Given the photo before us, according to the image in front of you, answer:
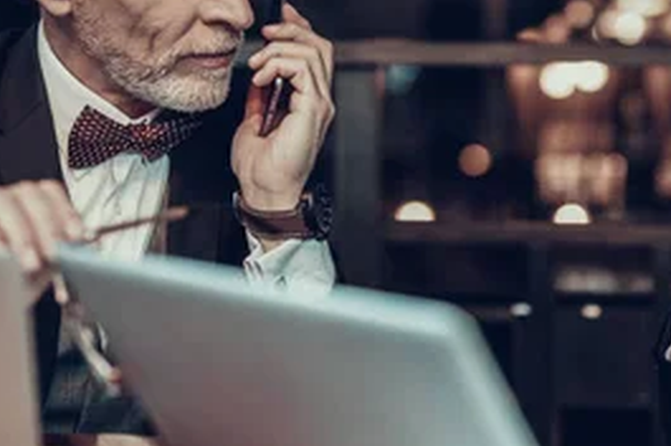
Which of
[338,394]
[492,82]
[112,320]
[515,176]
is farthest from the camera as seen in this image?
[492,82]

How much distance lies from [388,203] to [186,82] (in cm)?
510

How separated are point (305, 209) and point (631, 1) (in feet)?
18.3

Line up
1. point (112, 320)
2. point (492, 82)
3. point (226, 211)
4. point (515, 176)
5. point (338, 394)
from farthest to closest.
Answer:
point (492, 82), point (515, 176), point (226, 211), point (112, 320), point (338, 394)

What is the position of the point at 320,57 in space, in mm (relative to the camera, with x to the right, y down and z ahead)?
(-22, -241, 2367)

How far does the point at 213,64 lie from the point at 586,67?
4705 millimetres

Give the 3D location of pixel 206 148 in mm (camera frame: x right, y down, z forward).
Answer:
(-191, -111, 2432)

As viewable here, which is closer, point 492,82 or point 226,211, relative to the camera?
point 226,211

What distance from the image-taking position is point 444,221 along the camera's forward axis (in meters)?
2.90

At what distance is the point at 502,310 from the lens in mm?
2989

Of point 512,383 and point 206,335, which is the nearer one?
point 206,335

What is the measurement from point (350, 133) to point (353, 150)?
32mm

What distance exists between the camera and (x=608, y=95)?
7.30 m

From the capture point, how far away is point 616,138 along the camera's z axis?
24.0 feet

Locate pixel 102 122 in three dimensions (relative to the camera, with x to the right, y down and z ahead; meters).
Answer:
(-0.33, -0.14, 2.30)

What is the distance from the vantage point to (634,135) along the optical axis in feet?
24.0

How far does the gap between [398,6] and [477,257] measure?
397 cm

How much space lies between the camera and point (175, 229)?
2.27 metres

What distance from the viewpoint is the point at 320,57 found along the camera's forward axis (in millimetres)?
2367

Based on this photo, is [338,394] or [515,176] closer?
[338,394]

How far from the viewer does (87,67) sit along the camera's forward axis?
7.80 feet

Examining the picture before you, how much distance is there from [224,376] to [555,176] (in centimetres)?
615

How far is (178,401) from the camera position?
111 cm
